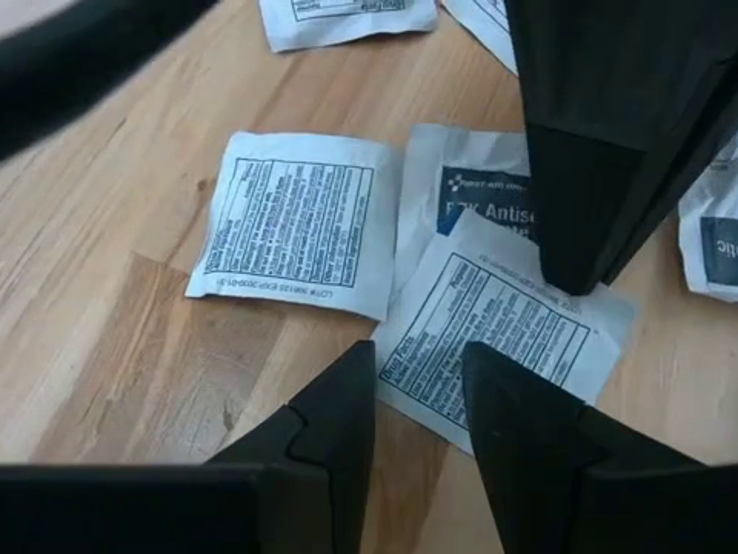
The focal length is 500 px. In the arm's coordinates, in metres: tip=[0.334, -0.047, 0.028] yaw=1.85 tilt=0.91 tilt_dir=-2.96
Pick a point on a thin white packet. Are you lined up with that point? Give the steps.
Thin white packet: at (306, 23)
Going straight down, the gripper lands at: (422, 368)
Error right in the image ≈ -0.032 m
Error up in the image ≈ 0.092 m
Image right, in the arm's axes = (cos(yaw), sin(yaw)) = (cos(1.85), sin(1.85)) = (-0.276, 0.961)
Image up, in the arm's axes = (-sin(yaw), cos(yaw)) = (-0.961, -0.276)
Move = error right × image right + error up × image up = -0.032 × (-0.276, 0.961) + 0.092 × (-0.961, -0.276) = (-0.080, -0.056) m
Target = tip + move = (0.334, -0.047) + (-0.080, -0.056) = (0.254, -0.103) m
Distance to move = √((-0.080)² + (-0.056)²) = 0.098 m
Lined up (within 0.02 m)? 0.098 ≥ 0.02, so no
